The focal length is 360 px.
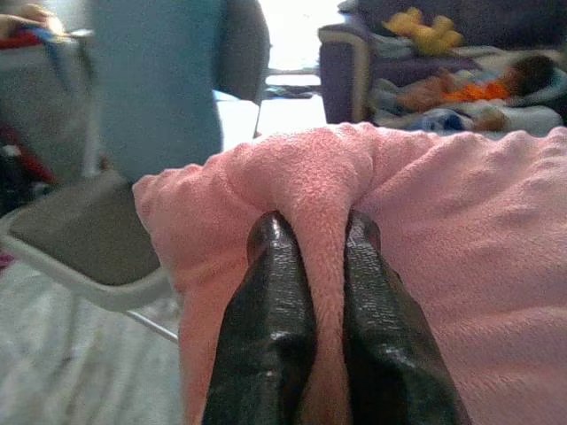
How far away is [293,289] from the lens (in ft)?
0.208

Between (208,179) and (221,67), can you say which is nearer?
(208,179)

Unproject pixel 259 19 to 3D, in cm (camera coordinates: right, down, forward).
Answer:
(-4.2, -30.3, 55.5)

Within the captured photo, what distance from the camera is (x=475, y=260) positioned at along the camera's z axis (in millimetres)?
104

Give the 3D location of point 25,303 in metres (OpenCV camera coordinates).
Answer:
(-0.744, 0.250, 1.024)

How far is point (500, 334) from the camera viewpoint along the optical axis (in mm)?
87

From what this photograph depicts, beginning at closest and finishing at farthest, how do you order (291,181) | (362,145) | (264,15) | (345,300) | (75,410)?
(345,300) → (291,181) → (362,145) → (264,15) → (75,410)

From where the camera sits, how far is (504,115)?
86.0cm

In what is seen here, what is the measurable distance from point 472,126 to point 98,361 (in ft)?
3.532

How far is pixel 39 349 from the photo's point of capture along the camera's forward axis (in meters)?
0.907

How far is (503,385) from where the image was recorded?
0.260 feet

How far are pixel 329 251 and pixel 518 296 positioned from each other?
60mm

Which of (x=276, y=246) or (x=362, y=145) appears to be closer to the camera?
(x=276, y=246)

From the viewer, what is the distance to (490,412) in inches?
2.96

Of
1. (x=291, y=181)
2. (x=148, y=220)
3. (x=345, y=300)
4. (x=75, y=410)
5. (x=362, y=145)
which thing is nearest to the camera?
(x=345, y=300)

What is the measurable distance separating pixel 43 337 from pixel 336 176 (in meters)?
1.106

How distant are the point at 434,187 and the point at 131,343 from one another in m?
0.950

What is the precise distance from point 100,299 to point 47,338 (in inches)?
23.49

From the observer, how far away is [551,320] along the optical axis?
0.284 feet

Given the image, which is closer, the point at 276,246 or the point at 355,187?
the point at 276,246

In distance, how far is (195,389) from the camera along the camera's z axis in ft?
0.304

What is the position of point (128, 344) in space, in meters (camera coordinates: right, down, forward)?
(-0.392, 0.324, 0.898)

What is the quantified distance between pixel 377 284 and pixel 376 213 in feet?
0.184
